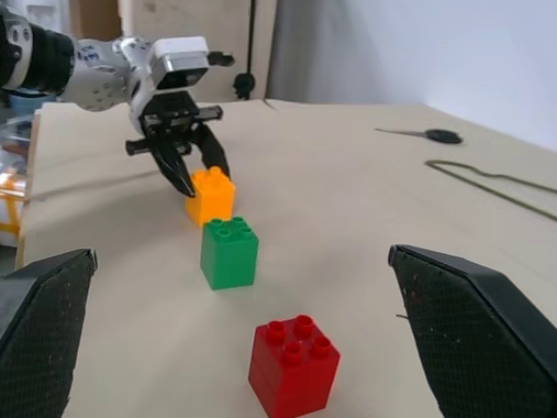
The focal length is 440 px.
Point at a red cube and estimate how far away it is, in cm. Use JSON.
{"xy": [293, 358], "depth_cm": 19.5}
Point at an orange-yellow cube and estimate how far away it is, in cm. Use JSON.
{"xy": [213, 201], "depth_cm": 36.7}
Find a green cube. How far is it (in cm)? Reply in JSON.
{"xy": [230, 243], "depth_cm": 28.8}
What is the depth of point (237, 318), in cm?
27.8
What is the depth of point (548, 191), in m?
0.526
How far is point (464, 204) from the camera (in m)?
0.472
